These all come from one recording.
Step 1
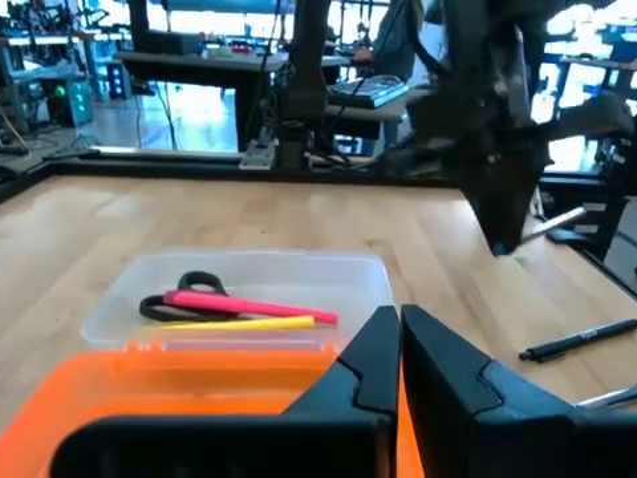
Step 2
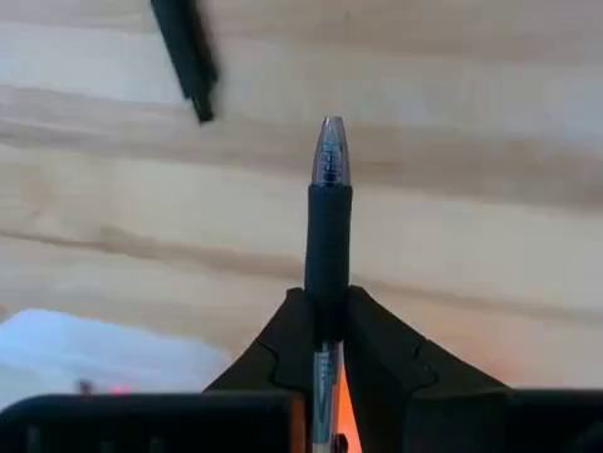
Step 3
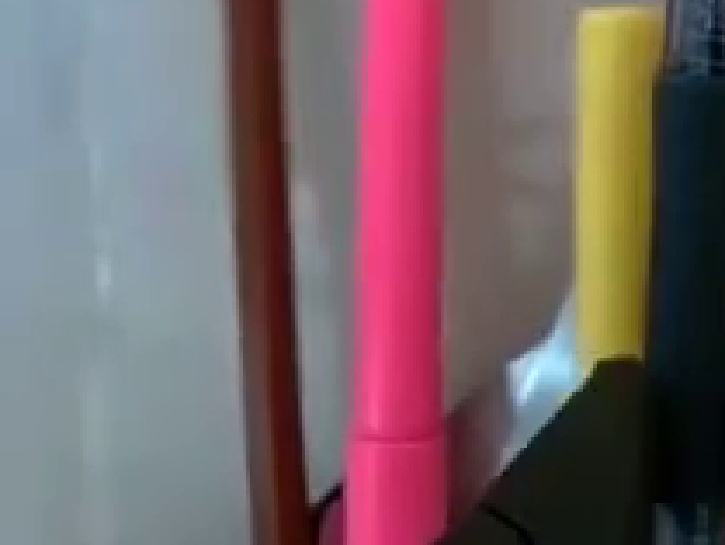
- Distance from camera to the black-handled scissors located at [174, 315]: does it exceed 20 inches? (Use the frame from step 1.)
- No
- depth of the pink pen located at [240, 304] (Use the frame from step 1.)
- About 14.1 inches
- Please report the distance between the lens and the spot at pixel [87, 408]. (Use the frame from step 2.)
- About 1.3 inches
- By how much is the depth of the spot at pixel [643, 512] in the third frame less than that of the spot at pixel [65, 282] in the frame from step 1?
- 13.4 inches
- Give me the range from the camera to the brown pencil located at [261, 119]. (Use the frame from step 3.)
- About 5.9 inches
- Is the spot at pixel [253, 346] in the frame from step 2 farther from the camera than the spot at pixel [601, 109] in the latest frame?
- No
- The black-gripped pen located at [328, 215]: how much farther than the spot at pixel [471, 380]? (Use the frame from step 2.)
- About 1.3 inches
